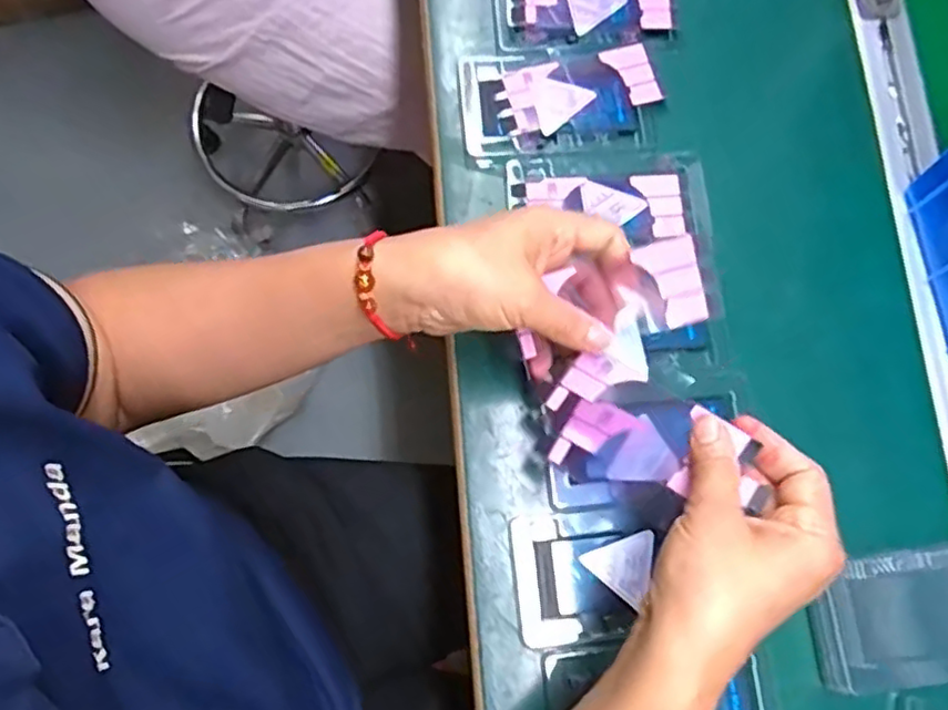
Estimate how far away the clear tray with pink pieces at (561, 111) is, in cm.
45.9
